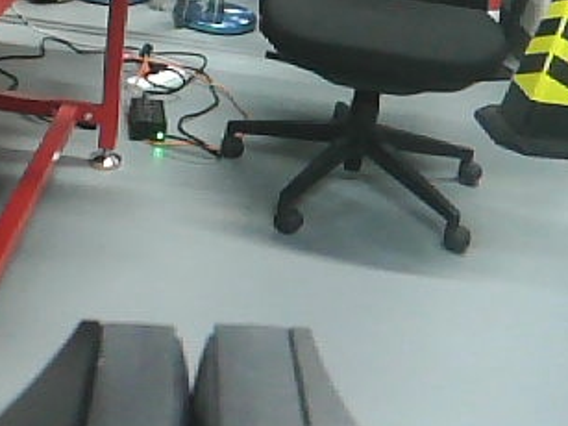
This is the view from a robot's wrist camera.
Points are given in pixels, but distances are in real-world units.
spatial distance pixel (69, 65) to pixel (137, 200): 0.94 m
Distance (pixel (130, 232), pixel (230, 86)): 0.99 m
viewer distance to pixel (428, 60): 1.78 m
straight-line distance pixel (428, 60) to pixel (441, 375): 0.59 m
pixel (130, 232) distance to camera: 1.91 m
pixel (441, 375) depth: 1.65 m
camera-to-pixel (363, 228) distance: 2.09 m
